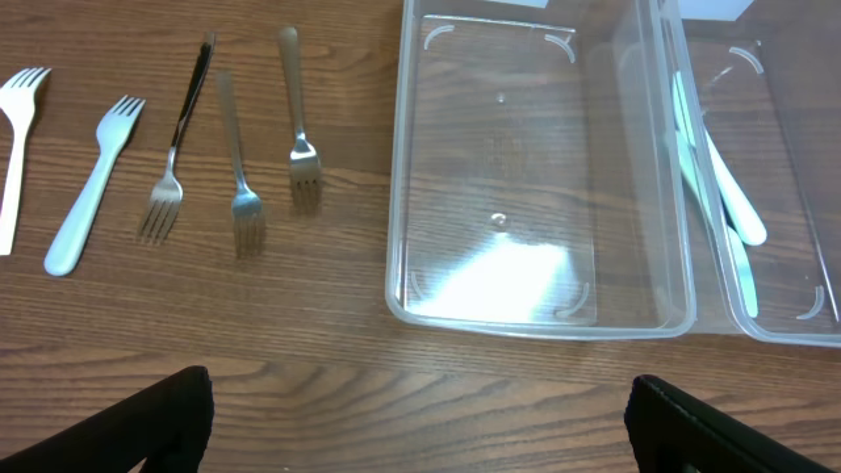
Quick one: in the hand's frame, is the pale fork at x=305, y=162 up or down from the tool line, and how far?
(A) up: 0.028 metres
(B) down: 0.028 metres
B
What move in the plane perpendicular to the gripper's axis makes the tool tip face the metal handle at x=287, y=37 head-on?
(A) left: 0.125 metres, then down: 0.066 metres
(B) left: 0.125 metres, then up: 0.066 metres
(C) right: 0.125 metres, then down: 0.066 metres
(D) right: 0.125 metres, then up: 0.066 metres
B
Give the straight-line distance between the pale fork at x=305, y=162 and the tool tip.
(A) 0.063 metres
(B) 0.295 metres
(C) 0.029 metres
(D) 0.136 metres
B
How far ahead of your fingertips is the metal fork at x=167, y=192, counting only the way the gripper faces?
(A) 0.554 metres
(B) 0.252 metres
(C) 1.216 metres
B
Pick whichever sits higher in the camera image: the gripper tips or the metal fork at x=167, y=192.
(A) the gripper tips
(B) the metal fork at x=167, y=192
B
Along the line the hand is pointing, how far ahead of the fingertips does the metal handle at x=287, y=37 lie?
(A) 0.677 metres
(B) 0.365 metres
B
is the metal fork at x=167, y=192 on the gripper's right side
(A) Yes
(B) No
B
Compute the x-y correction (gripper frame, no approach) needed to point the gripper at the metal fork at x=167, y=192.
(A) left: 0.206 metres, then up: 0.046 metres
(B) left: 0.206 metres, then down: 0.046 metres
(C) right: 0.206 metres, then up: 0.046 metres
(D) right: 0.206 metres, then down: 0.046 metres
B
